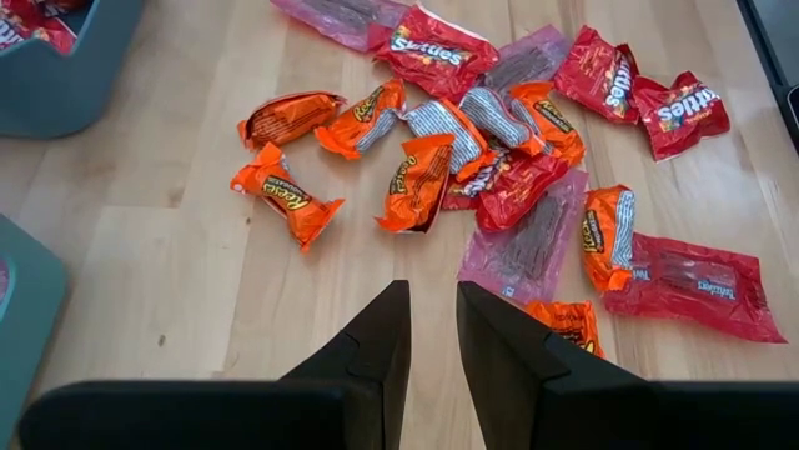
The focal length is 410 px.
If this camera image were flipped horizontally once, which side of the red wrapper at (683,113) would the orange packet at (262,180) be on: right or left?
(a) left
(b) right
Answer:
b
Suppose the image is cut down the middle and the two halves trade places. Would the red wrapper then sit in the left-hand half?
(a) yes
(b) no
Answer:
a
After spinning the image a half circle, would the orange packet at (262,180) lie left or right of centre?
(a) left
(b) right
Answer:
b
